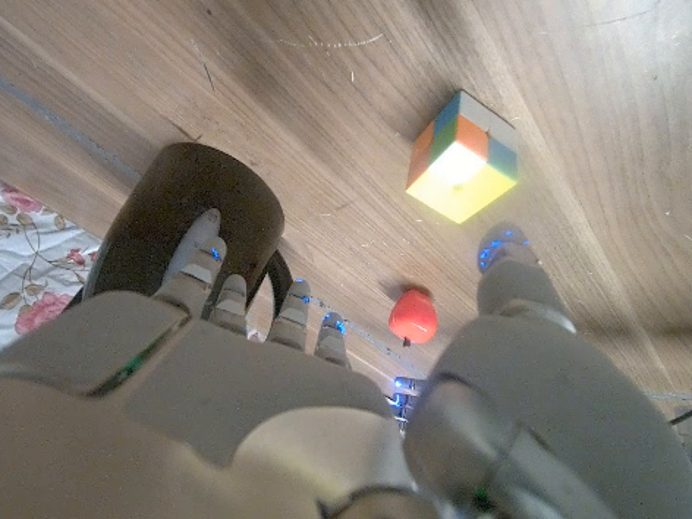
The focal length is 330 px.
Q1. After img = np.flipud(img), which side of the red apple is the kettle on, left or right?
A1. Left.

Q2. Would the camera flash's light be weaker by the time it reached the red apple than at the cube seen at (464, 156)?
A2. Yes.

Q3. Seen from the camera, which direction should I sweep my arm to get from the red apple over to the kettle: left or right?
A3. Left.

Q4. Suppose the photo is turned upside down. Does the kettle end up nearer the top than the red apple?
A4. No.

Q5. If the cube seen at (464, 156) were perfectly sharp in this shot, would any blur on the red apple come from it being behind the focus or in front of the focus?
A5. Behind the focus.

